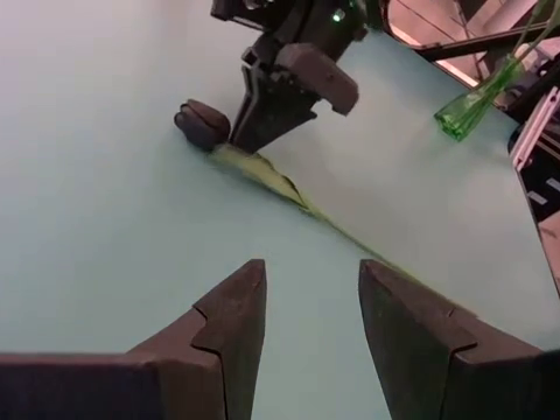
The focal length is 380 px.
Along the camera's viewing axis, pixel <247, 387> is 8 centimeters out.
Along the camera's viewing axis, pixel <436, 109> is 60 centimeters out.
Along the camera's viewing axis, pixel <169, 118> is 33 centimeters out.
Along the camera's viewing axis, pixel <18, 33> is 31 centimeters out.
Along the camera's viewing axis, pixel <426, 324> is 7 centimeters out.
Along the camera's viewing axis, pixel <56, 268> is 21 centimeters out.
